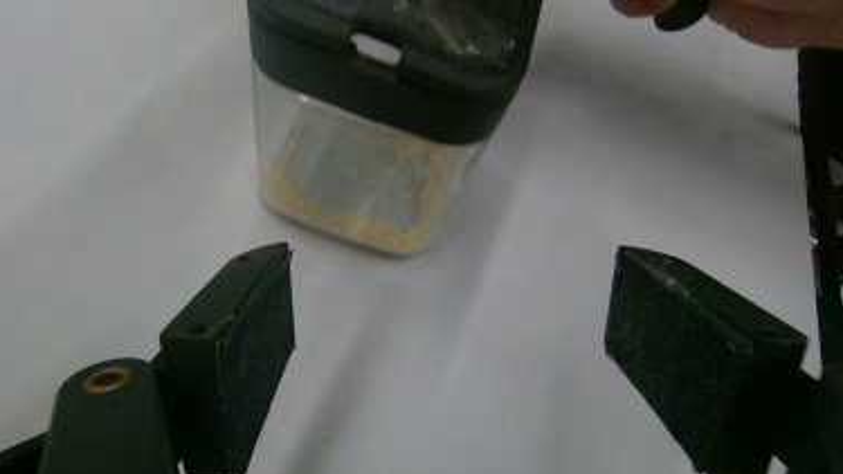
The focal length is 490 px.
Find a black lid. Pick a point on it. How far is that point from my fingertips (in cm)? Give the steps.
Where the fingertips would meet: at (445, 278), depth ≈ 11.2 cm
Black lid: at (439, 95), depth ≈ 11.8 cm
Forward = object depth - fingertip depth = 11.8 - 11.2 = 0.6 cm
Right of the fingertips ≈ -0.1 cm
Down from the fingertips ≈ -4.4 cm
Straight-line distance = sqrt(forward^2 + right^2 + down^2) = sqrt(0.6^2 + (-0.1)^2 + (-4.4)^2) = 4.4 cm
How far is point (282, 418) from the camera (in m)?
0.153
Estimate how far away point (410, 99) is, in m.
0.119
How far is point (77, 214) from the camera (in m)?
0.171
